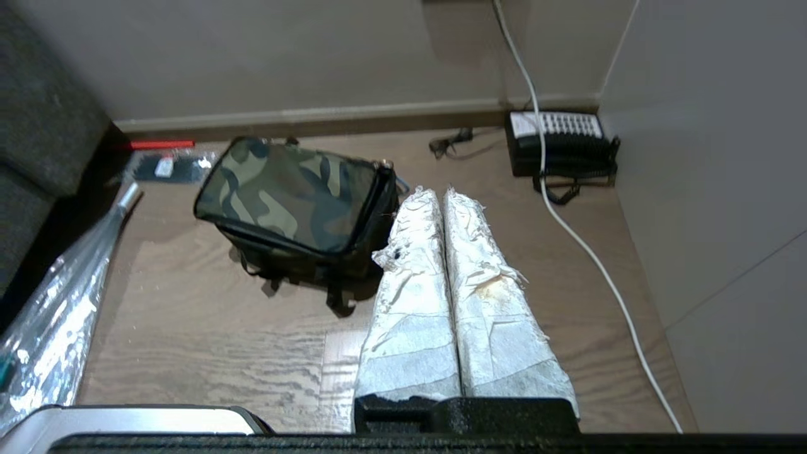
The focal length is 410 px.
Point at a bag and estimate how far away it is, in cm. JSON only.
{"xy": [298, 202], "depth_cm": 69.9}
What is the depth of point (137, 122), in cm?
98.9
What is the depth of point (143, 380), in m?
0.722
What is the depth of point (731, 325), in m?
0.546
